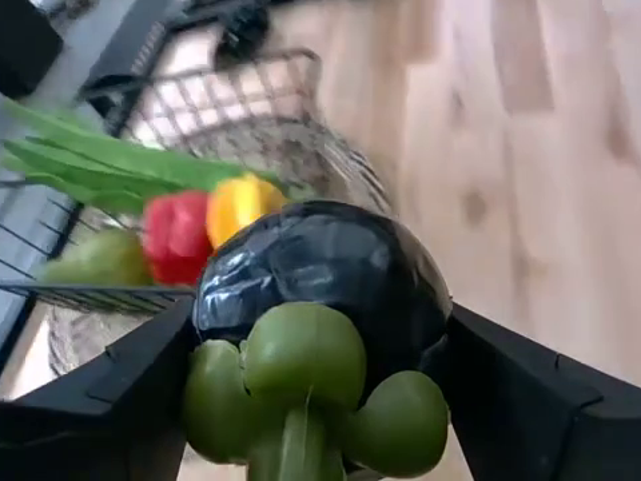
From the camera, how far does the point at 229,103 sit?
57.5 cm

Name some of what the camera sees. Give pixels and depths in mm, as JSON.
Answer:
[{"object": "dark round fruit", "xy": [321, 289], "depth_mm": 79}]

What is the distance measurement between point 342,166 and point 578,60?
0.246m

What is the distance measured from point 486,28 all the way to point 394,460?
0.536 m

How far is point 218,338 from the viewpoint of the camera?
83 millimetres

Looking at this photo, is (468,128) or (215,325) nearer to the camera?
(215,325)

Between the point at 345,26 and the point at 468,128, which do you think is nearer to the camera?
the point at 468,128

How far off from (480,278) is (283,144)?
0.263 meters

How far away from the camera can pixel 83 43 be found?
3.062 m

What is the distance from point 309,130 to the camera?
497 millimetres

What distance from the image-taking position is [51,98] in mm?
2746

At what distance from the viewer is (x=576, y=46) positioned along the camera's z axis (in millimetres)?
446

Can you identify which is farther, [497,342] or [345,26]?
[345,26]

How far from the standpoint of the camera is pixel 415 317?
82mm

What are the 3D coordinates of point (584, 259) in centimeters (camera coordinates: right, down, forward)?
(19.2, 1.4, 33.2)

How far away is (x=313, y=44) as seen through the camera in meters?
0.592

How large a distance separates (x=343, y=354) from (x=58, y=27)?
427.1cm

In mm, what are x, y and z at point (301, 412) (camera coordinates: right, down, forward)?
(-3, 29, 72)
